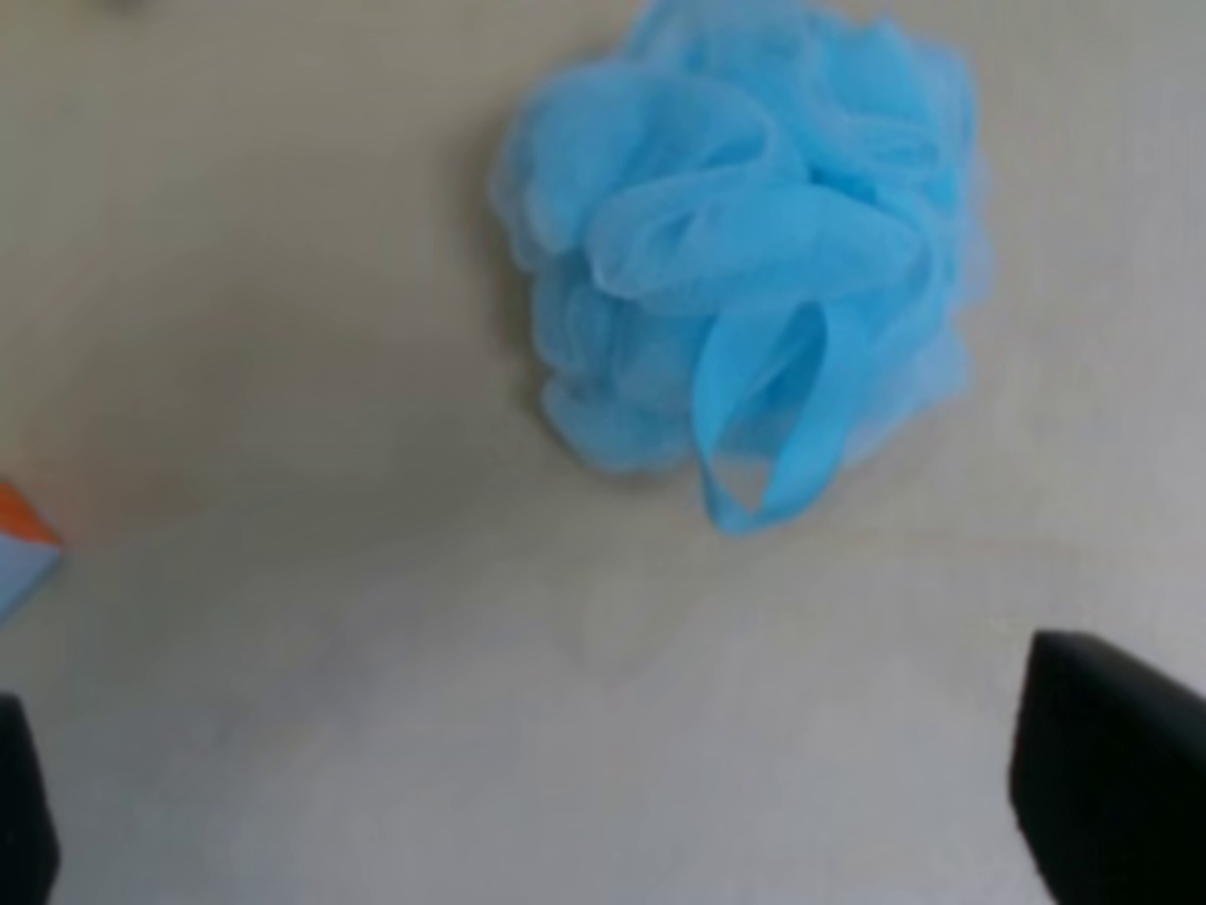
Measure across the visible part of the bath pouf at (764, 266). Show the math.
Actual size ≈ 15.8 cm
Edge pixels: (521, 266), (984, 266)
Size in pixels = 984 - 521 = 463 px
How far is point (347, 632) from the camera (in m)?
0.381
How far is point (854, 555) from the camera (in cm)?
37.6
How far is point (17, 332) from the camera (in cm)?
41.5
